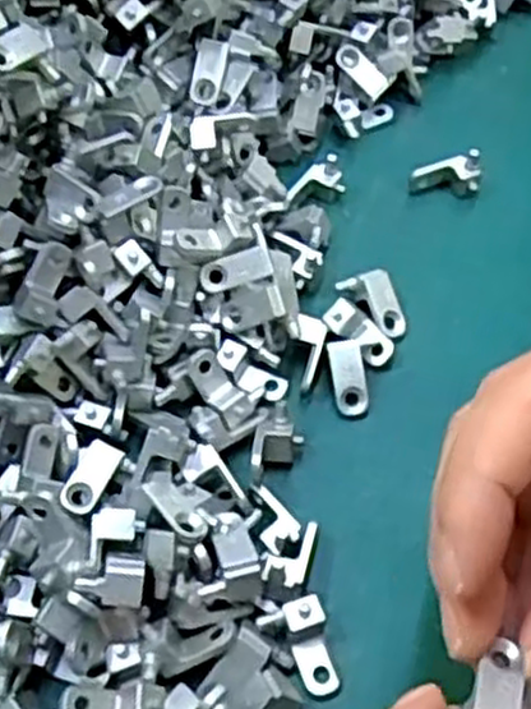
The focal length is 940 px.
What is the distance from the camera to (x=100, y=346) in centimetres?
28.5

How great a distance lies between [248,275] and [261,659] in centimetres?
11.4

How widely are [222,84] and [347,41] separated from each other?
5.8cm

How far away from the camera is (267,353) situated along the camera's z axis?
0.296 m

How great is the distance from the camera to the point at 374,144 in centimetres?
35.0

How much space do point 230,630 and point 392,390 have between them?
93mm

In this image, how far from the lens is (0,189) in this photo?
281mm

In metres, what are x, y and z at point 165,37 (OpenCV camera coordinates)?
(-0.034, -0.106, 0.311)

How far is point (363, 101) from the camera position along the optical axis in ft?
1.167

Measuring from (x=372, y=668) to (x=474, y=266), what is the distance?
14.2 centimetres

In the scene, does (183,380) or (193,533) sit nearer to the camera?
(193,533)

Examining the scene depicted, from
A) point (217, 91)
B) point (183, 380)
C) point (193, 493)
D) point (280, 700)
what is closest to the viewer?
point (280, 700)

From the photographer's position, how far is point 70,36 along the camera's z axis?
296 millimetres

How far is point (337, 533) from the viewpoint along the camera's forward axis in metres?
0.271

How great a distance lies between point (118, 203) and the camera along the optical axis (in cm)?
28.4

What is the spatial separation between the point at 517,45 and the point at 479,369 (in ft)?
0.507

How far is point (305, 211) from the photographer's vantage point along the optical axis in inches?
12.65

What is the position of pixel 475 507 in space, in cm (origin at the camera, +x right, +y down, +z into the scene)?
(4.2, 3.1, 19.1)

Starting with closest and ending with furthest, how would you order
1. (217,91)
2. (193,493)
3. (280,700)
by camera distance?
(280,700) → (193,493) → (217,91)

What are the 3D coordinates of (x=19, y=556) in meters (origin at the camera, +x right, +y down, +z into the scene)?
(-0.064, 0.053, 0.250)

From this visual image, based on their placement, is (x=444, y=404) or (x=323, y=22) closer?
(x=444, y=404)

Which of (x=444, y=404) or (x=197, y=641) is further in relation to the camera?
(x=444, y=404)

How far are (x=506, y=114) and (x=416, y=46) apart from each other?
0.147 ft
